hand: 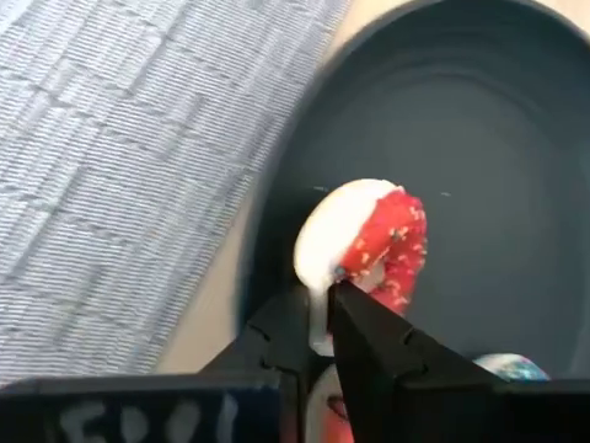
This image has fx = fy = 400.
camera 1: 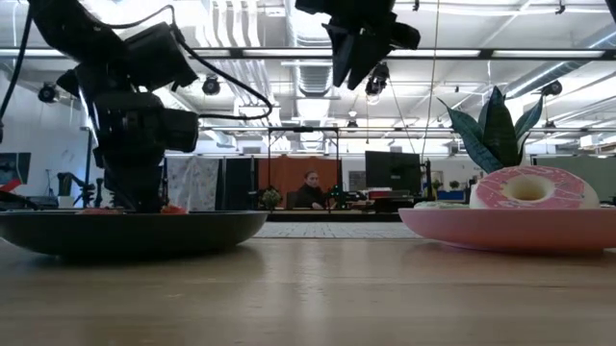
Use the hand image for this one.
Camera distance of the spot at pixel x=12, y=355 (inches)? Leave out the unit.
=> 4.5
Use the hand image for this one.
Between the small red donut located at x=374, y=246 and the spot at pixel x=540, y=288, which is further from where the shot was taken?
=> spot at pixel x=540, y=288
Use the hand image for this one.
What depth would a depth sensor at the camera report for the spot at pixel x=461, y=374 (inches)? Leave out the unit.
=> 2.3
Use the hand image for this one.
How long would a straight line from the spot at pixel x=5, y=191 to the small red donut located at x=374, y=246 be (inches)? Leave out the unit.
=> 4.3
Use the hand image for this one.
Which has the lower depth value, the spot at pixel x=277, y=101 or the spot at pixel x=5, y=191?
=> spot at pixel x=5, y=191
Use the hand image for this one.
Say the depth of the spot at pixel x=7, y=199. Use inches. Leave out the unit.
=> 4.5
